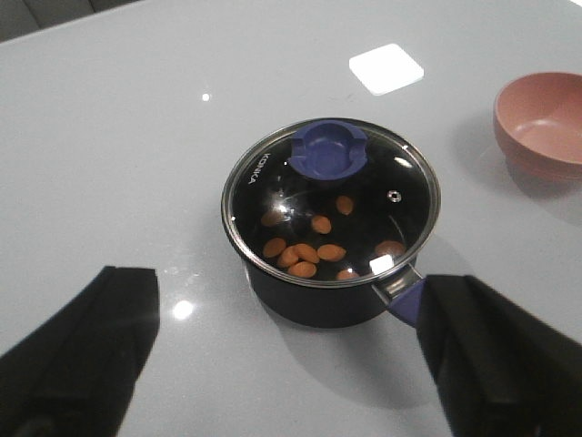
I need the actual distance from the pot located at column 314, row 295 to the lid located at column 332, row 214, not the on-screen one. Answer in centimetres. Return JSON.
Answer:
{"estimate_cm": 8.9}
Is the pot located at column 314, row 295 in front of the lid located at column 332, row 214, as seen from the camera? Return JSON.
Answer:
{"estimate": true}
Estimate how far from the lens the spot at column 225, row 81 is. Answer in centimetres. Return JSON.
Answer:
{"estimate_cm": 62.0}
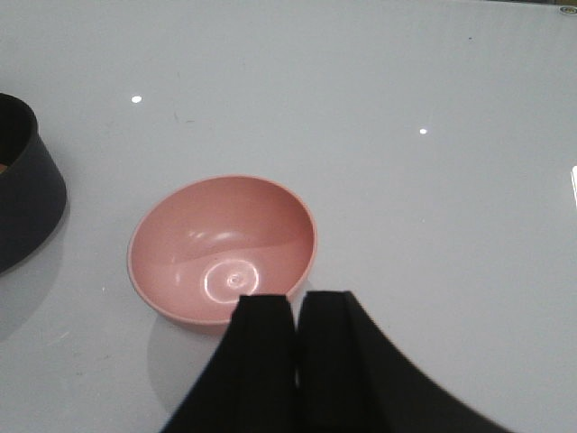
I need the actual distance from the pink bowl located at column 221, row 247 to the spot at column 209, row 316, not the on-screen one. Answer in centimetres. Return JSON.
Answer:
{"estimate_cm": 6.1}
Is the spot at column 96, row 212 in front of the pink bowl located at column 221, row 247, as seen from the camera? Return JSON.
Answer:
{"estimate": false}
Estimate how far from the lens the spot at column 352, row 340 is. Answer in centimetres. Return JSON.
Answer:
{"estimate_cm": 9.0}
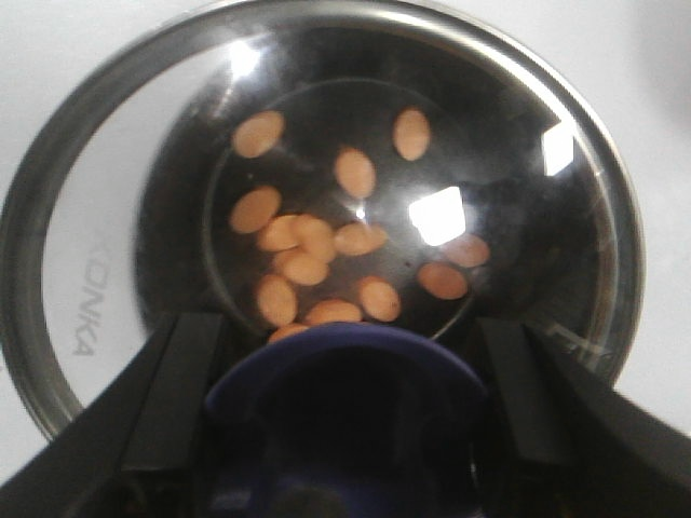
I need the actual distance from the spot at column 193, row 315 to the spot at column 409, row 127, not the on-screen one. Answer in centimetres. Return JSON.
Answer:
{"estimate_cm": 18.5}
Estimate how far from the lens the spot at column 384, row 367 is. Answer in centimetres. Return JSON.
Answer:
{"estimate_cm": 8.8}
